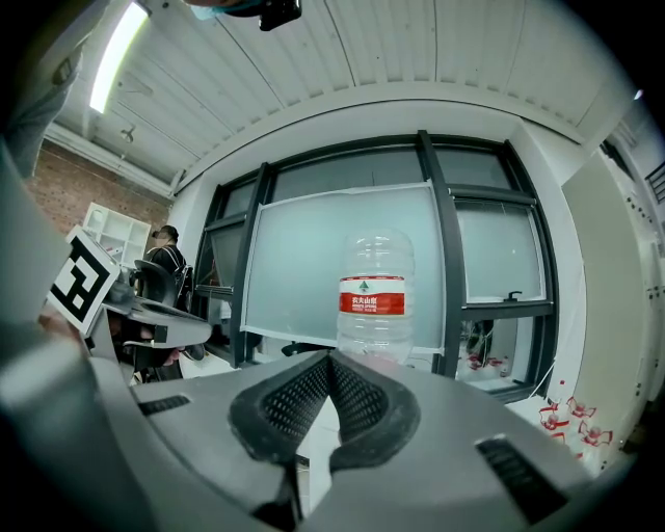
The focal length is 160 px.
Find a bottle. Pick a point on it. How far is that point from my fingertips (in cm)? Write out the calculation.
Where the fingertips would meet: pixel (322, 346), depth: about 10.7 cm
Bottle: pixel (375, 320), depth: about 37.0 cm
Ahead = object depth - fingertip depth = 37.0 - 10.7 = 26.3 cm
Right of the fingertips: about 11.3 cm
Down from the fingertips: about 6.6 cm
Distance = sqrt(ahead^2 + right^2 + down^2) = sqrt(26.3^2 + 11.3^2 + 6.6^2) = 29.4 cm
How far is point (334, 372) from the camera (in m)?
0.094
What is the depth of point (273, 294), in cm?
120.8
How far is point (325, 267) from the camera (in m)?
1.110
